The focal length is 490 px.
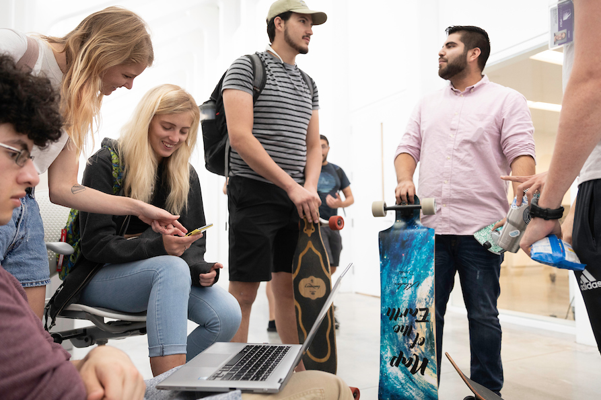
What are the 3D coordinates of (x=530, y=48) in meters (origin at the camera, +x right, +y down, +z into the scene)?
(1.91, -1.26, 3.93)

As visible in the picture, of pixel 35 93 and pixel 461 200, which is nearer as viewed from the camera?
pixel 35 93

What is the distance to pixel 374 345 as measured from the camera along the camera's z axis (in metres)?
3.55

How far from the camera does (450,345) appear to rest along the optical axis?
11.6ft

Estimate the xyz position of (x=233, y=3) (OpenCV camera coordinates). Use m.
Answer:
(-1.76, -5.23, 13.16)

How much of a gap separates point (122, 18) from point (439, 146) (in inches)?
54.1

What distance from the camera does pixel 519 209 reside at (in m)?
1.32

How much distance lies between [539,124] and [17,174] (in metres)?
4.82

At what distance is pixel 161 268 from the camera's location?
175 centimetres

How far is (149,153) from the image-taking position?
205cm

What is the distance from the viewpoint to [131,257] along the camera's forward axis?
183 cm

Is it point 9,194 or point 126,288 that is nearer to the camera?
point 9,194

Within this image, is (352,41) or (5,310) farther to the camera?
(352,41)

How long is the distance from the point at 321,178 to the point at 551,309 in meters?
2.45

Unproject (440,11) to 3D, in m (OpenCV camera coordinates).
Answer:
(1.51, -2.03, 5.16)

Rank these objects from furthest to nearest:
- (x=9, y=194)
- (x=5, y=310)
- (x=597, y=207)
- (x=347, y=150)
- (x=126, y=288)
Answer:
(x=347, y=150), (x=126, y=288), (x=597, y=207), (x=9, y=194), (x=5, y=310)

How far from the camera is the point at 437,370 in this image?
189cm

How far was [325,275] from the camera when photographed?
84.7 inches

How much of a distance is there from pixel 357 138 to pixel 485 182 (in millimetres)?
4883

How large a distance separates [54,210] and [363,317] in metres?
3.04

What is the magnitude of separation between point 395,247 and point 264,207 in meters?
0.60

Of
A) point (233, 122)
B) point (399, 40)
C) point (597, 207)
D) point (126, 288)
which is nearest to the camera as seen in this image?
point (597, 207)

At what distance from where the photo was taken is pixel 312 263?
2.15m
